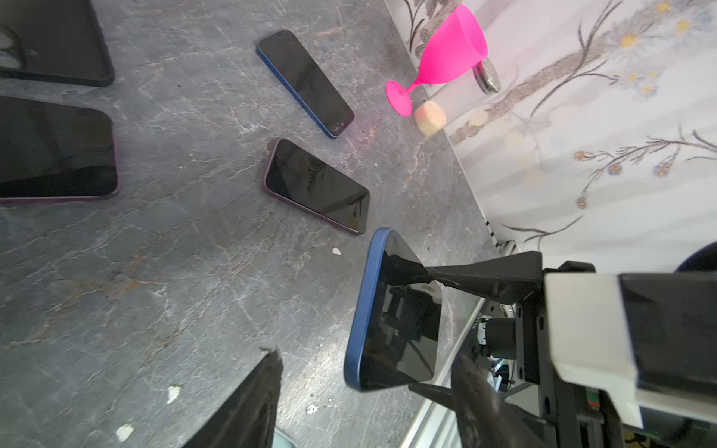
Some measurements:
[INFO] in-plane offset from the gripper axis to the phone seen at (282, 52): 11 cm left, 13 cm up
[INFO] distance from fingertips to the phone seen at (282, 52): 38 cm
